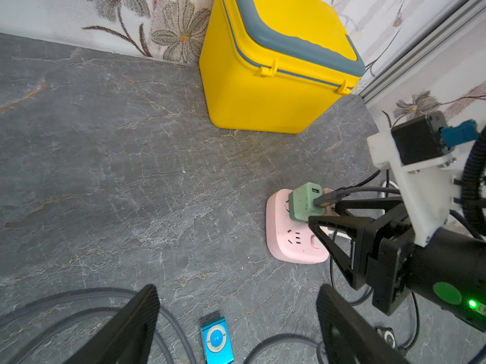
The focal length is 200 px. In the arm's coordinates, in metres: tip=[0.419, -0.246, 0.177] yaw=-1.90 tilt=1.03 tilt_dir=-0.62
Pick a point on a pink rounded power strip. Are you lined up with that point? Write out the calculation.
Pink rounded power strip: pixel (294, 245)
Going straight down, the gripper lands at: (171, 296)
Offset right in the picture: about 0.152 m
Offset up in the picture: about 0.057 m
Picture right, in the arm's axes = (cos(yaw), sin(yaw)) = (cos(-1.90), sin(-1.90)) = (-0.323, -0.946)
Picture up, in the arm's axes = (-sin(yaw), cos(yaw)) = (0.946, -0.323)
Move = offset right * picture right + offset up * picture up = 0.152 * (-0.323, -0.946) + 0.057 * (0.946, -0.323) = (0.005, -0.162) m
Goal = tip + move = (0.419, -0.246) + (0.005, -0.162) = (0.424, -0.408) m
Length of the move = sqrt(0.005^2 + (-0.162)^2) = 0.162 m
Lined up (within 0.02 m)? 0.162 >= 0.02, so no
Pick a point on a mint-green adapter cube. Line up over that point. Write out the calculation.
Mint-green adapter cube: pixel (302, 209)
Going straight down, the gripper lands at: (171, 296)
Offset right in the picture: about 0.148 m
Offset up in the picture: about 0.097 m
Picture right, in the arm's axes = (cos(yaw), sin(yaw)) = (cos(-1.90), sin(-1.90)) = (-0.323, -0.946)
Picture up, in the arm's axes = (-sin(yaw), cos(yaw)) = (0.946, -0.323)
Move = offset right * picture right + offset up * picture up = 0.148 * (-0.323, -0.946) + 0.097 * (0.946, -0.323) = (0.044, -0.171) m
Goal = tip + move = (0.419, -0.246) + (0.044, -0.171) = (0.463, -0.417) m
Length of the move = sqrt(0.044^2 + (-0.171)^2) = 0.177 m
Lined up before moving (within 0.02 m)? 0.177 >= 0.02, so no
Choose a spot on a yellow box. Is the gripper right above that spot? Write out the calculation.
Yellow box: pixel (282, 63)
Going straight down, the gripper lands at: (171, 296)
Offset right in the picture: about 0.072 m
Offset up in the picture: about 0.229 m
Picture right, in the arm's axes = (cos(yaw), sin(yaw)) = (cos(-1.90), sin(-1.90)) = (-0.323, -0.946)
Picture up, in the arm's axes = (-sin(yaw), cos(yaw)) = (0.946, -0.323)
Move = offset right * picture right + offset up * picture up = 0.072 * (-0.323, -0.946) + 0.229 * (0.946, -0.323) = (0.193, -0.142) m
Goal = tip + move = (0.419, -0.246) + (0.193, -0.142) = (0.612, -0.388) m
Length of the move = sqrt(0.193^2 + (-0.142)^2) = 0.240 m
Lined up (within 0.02 m)? 0.240 >= 0.02, so no
